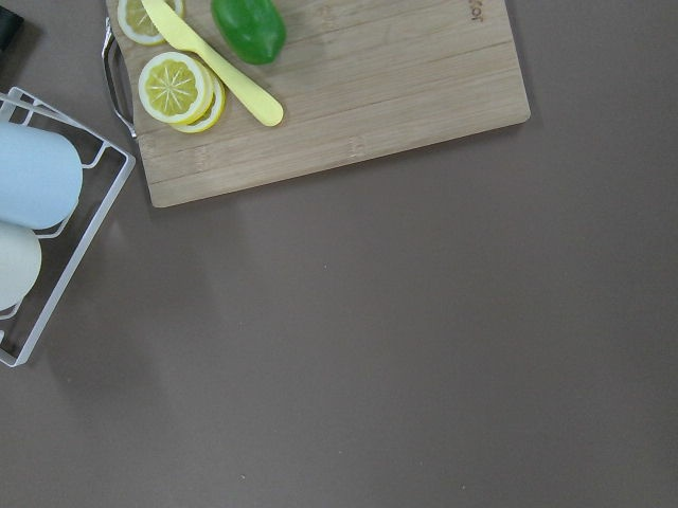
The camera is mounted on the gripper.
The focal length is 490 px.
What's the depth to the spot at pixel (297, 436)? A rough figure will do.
0.45 m
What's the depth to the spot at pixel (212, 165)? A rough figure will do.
0.43 m
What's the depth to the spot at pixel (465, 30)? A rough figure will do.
0.40 m
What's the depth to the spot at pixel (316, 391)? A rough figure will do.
0.44 m
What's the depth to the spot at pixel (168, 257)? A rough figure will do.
0.45 m
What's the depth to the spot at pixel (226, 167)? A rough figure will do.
0.43 m
